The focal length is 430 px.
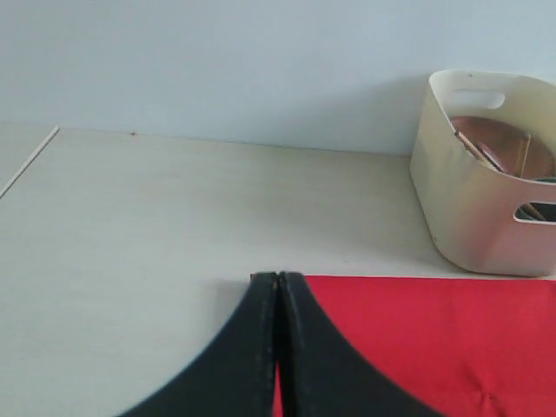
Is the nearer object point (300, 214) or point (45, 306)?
point (45, 306)

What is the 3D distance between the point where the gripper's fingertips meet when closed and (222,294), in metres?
0.35

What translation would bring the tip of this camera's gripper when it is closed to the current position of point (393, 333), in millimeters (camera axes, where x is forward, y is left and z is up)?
(297, -112, -108)

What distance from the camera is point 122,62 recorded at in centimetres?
60.8

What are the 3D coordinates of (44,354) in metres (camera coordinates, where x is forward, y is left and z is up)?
(0.397, 0.213, -0.152)

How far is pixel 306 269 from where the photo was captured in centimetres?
48.8

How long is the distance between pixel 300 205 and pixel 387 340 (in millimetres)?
217

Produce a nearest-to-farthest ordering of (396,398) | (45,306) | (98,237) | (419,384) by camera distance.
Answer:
(396,398) → (419,384) → (45,306) → (98,237)

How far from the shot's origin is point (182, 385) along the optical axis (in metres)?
0.07

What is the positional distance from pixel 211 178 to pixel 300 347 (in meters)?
0.54

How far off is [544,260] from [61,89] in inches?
26.53

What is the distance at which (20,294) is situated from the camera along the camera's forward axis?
44.5 centimetres

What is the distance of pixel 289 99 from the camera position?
629 mm

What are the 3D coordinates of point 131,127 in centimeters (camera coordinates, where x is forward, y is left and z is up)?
(67.7, 22.8, 9.8)

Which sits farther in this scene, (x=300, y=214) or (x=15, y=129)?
(x=15, y=129)

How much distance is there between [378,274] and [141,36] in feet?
1.43

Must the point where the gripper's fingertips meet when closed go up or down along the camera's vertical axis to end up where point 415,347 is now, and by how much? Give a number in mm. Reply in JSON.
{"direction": "down", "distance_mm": 118}

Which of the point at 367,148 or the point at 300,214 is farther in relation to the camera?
the point at 367,148

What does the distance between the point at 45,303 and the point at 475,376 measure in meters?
0.42

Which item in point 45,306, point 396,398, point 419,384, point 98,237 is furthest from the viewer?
point 98,237

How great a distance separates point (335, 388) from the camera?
0.215 ft

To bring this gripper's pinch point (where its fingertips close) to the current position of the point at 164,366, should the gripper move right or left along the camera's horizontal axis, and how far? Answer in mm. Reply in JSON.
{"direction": "left", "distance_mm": 104}

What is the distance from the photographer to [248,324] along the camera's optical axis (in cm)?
8.7

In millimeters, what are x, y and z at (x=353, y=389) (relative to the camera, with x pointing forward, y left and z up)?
(65, -12, -30)

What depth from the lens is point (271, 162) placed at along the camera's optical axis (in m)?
0.65

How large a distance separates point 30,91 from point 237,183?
1.134ft

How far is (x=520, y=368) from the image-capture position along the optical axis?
0.40 meters
